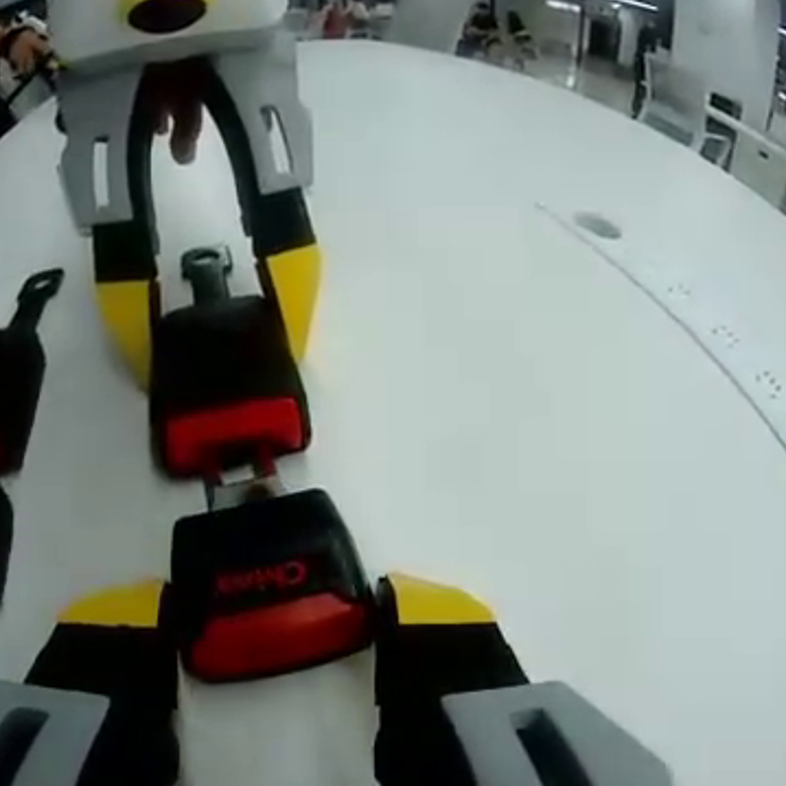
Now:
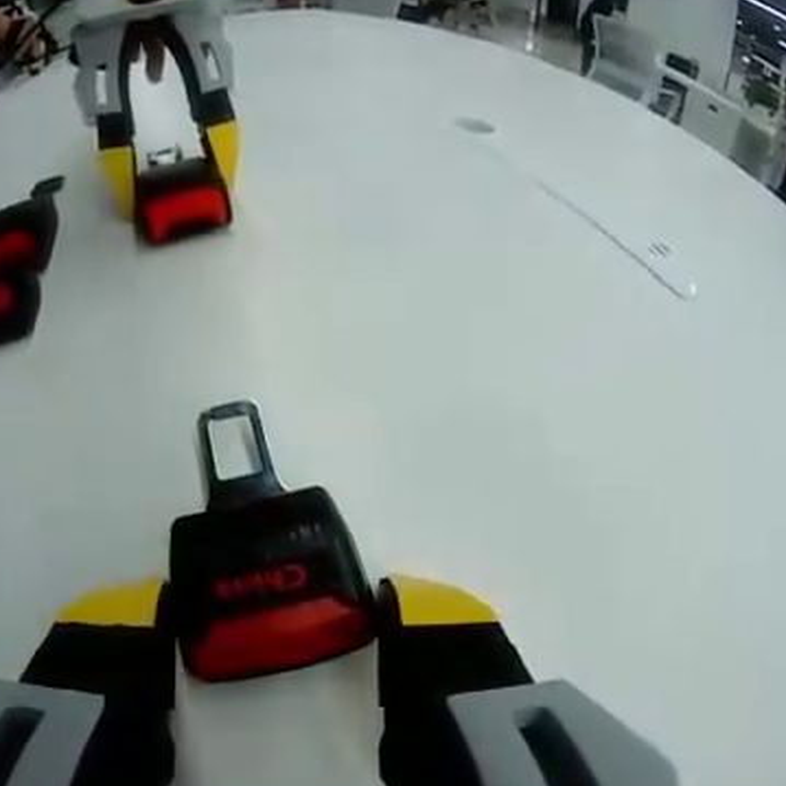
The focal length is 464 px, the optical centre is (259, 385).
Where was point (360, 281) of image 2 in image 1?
[471, 565]
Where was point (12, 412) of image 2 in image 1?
out of view
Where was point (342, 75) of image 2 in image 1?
[411, 131]
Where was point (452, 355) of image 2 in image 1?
hidden
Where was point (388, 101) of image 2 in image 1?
[475, 178]
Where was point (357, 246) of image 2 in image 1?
[469, 484]
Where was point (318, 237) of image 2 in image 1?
[412, 462]
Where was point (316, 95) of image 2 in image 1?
[385, 161]
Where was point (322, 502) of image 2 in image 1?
on the gripper
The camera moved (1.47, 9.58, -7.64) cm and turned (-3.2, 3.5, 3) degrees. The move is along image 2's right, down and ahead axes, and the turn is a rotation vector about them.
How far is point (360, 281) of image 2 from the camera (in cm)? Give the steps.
Match in image 1: (471, 565)
Lens distortion: too large to triangulate
Depth ≈ 21.2 cm
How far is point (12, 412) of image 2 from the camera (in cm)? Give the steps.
Match in image 1: out of view, so can't triangulate
Depth ≈ 18.4 cm
